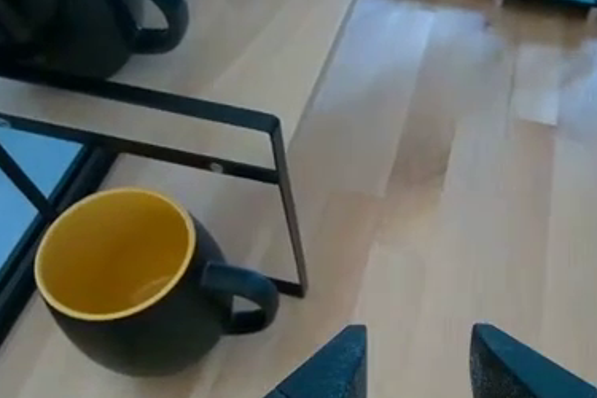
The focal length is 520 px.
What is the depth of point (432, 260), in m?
0.412
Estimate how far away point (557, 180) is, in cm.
45.7
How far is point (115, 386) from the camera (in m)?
0.353
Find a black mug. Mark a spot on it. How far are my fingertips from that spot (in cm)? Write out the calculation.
Where the fingertips would meet: at (416, 343), depth ~ 11.0 cm
Black mug: at (139, 285), depth ~ 34.5 cm
Ahead = object depth - fingertip depth = 34.5 - 11.0 = 23.5 cm
Right of the fingertips ~ -16.4 cm
Down from the fingertips ~ 0.3 cm
Distance = sqrt(ahead**2 + right**2 + down**2) = sqrt(23.5**2 + (-16.4)**2 + 0.3**2) = 28.7 cm
